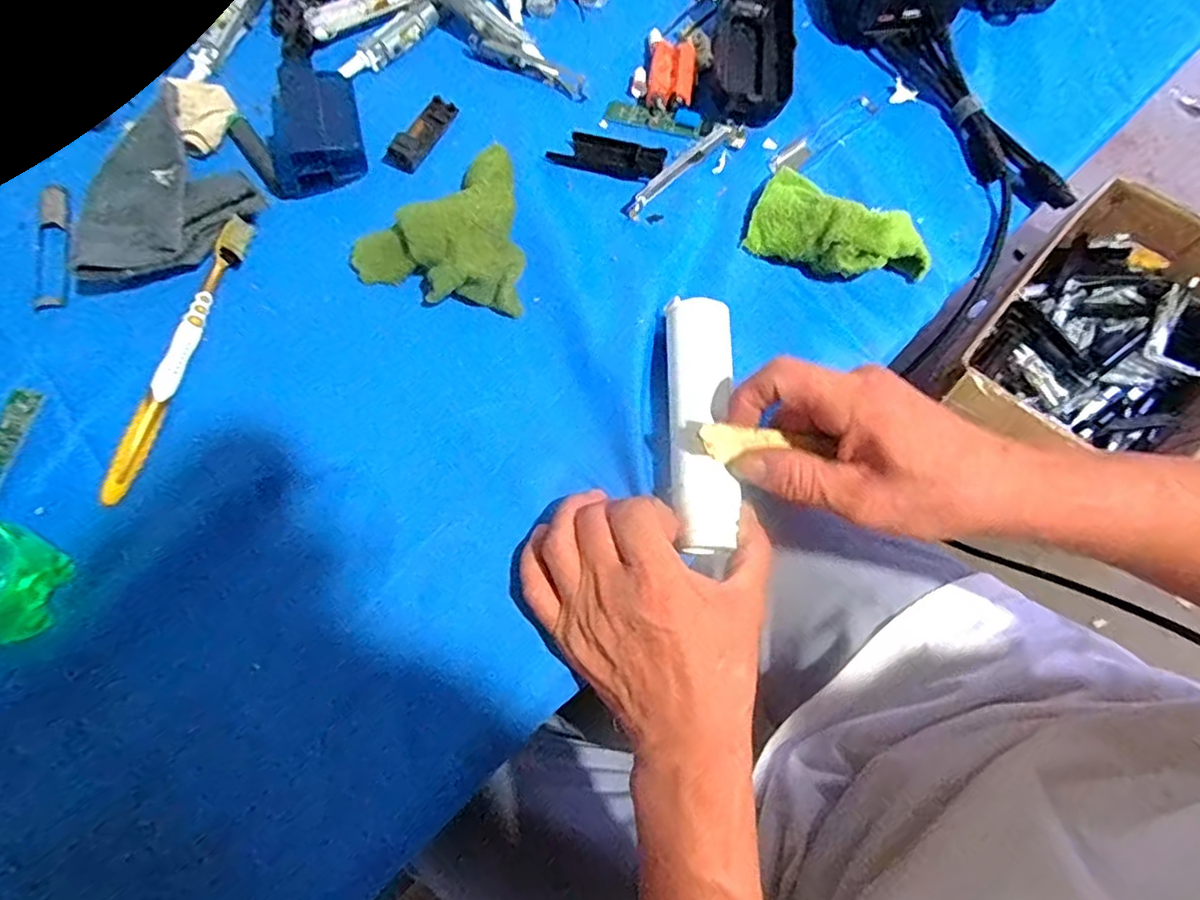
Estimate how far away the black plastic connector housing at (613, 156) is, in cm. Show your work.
Endpoints: (546, 152), (657, 175)
True size: about 7.4 cm
Apparent size = sqrt((657 - 546)^2 + (175 - 152)^2) = 113 px
Focal length: about 610 px
Depth = focal length * true size / apparent size = 610 * 7.4 / 113 = 39.9 cm
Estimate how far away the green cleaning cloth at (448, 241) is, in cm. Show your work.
Endpoints: (349, 254), (525, 254)
True size: about 10.5 cm
Apparent size = 525 - 349 = 176 px
Depth = focal length * true size / apparent size = 610 * 10.5 / 176 = 36.4 cm
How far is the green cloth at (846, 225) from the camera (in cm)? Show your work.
Endpoints: (753, 204), (928, 269)
True size: about 11.2 cm
Apparent size = sqrt((928 - 753)^2 + (269 - 204)^2) = 187 px
Depth = focal length * true size / apparent size = 610 * 11.2 / 187 = 36.5 cm
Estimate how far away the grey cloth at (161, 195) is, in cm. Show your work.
Endpoints: (92, 285), (227, 171)
True size: about 11.0 cm
Apparent size = sqrt((227 - 92)^2 + (285 - 171)^2) = 177 px
Depth = focal length * true size / apparent size = 610 * 11.0 / 177 = 37.9 cm
